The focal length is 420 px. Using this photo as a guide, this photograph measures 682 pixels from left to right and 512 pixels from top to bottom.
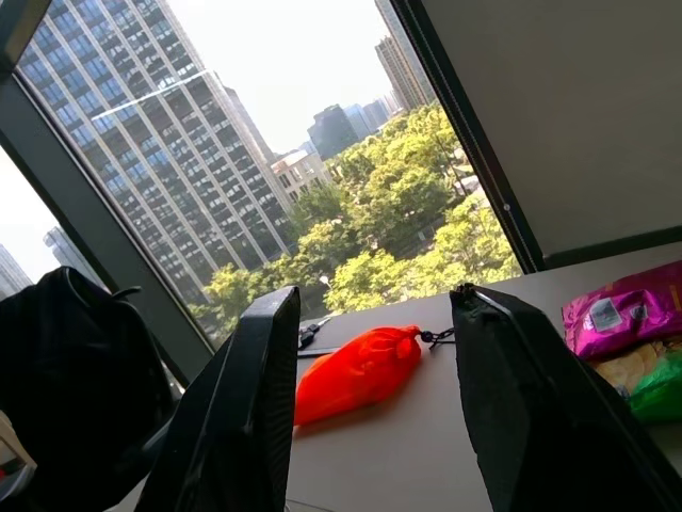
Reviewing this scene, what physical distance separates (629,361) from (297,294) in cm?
31.9

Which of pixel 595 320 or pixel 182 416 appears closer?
pixel 182 416

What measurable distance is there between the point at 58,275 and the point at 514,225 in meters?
0.985

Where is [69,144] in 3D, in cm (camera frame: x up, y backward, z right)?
(39.8, -144.6, -91.3)

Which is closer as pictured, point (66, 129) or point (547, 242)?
point (547, 242)

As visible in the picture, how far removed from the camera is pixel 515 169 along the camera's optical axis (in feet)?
2.198

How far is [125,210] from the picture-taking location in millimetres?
1511

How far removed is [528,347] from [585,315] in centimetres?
36.5

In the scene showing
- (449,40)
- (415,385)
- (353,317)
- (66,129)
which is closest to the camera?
(415,385)

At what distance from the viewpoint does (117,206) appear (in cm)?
150.3

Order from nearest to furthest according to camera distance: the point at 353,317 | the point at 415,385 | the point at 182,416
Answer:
the point at 182,416 → the point at 415,385 → the point at 353,317

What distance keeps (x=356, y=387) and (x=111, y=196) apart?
4.364 ft

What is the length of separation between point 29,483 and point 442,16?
4.412 ft

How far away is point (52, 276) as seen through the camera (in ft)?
3.230

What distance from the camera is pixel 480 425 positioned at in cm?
8.1

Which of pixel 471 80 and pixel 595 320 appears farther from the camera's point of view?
pixel 471 80

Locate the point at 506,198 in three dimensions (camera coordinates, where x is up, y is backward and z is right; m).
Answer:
(0.100, -0.689, 0.276)

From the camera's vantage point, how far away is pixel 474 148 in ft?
2.340

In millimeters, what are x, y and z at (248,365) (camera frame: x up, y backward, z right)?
(-17, -68, -14)

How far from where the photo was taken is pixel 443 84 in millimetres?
725

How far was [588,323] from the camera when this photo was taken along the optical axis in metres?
0.365

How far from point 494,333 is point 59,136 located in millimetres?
1726

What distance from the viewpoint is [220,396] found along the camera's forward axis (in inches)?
2.48
